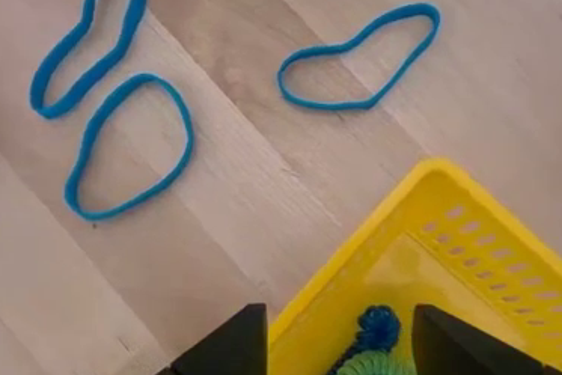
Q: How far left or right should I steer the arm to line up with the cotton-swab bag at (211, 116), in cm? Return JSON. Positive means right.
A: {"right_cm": null}
